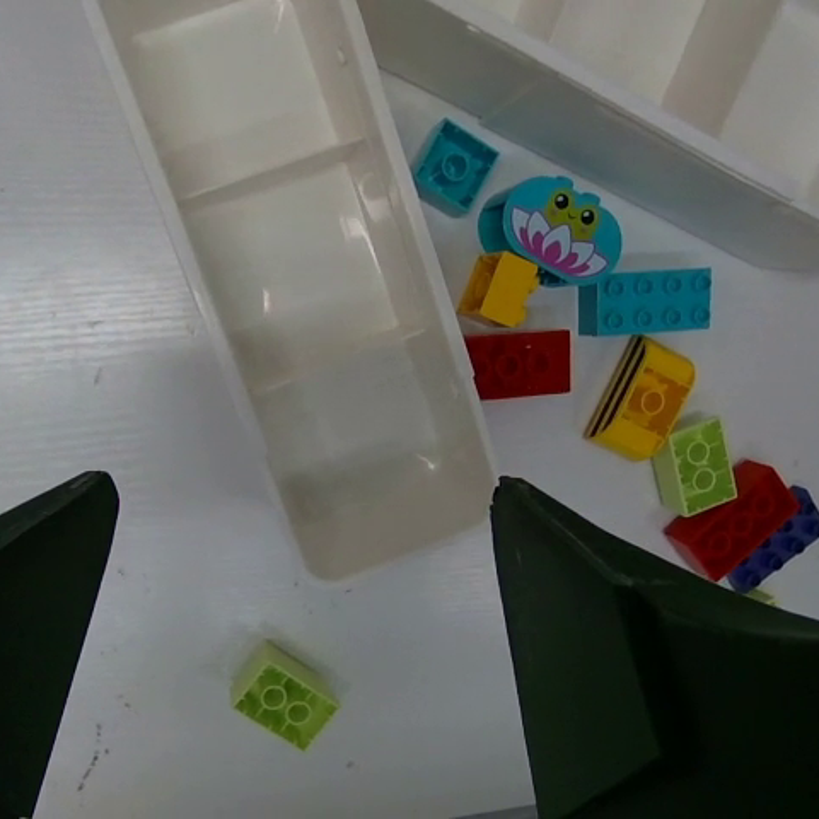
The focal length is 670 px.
[request] In a horizontally flipped print of this photo, which half, left or right, should you tell a friend to check for the cyan lego at (657, 299)?
[reply] left
[request] To push the red lego at (719, 538) off the farther of the photo's left and right edges, which side of it do I poke, right or left?
[reply] right
[request] In a Cartesian frame with y pointing up over the image, would subtracting the y of the cyan lego at (657, 299) from the y of the red lego at (719, 538) give a negative or positive number?
[reply] negative
